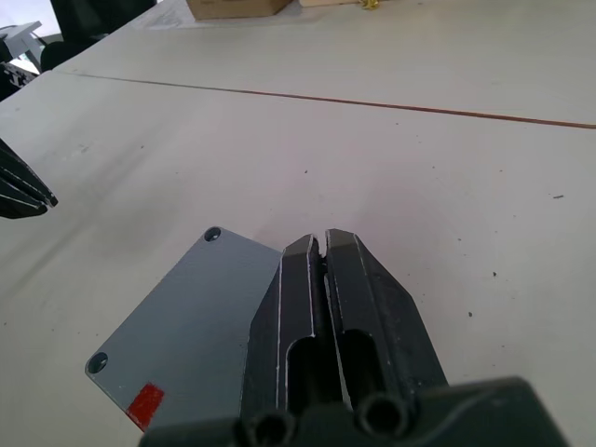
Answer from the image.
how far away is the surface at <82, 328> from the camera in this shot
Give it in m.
0.189 meters.
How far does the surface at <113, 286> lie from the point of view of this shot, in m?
0.206 meters.
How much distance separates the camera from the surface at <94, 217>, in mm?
254 millimeters.
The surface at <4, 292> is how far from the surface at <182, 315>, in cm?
17.1 centimeters.
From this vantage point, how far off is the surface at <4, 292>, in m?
0.217 meters.
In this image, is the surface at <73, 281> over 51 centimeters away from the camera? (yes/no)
No.
